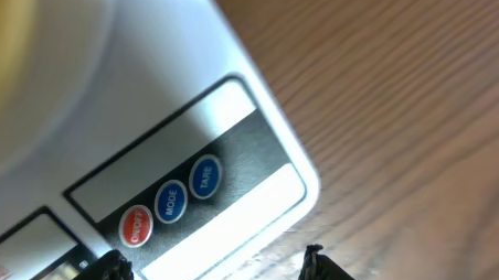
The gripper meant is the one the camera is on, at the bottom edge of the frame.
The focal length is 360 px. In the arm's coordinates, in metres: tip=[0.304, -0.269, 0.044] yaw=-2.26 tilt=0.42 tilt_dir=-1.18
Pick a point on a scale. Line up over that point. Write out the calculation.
Scale: pixel (168, 176)
Spot straight below the gripper: (197, 237)
Offset right in the image ≈ -0.011 m
Offset up in the image ≈ 0.022 m
Image right, in the arm's axes = (cos(yaw), sin(yaw)) = (cos(-2.26), sin(-2.26)) = (-0.636, -0.772)
Image up, in the arm's axes = (-sin(yaw), cos(yaw)) = (0.772, -0.636)
Move = offset right × image right + offset up × image up = -0.011 × (-0.636, -0.772) + 0.022 × (0.772, -0.636) = (0.024, -0.005) m
Goal = tip + move = (0.304, -0.269) + (0.024, -0.005) = (0.328, -0.274) m
Length of the move = √(0.024² + (-0.005)²) = 0.025 m
Lined up already (within 0.02 m)? 0.025 ≥ 0.02, so no
